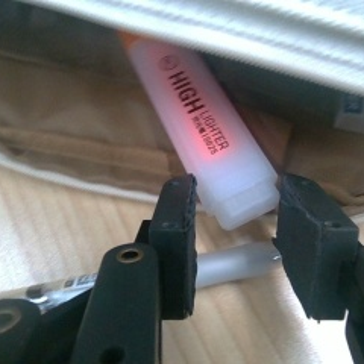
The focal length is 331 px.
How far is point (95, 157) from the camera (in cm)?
13.0
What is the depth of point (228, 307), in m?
0.114
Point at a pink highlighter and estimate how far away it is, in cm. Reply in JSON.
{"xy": [206, 130], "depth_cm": 9.9}
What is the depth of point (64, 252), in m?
0.121
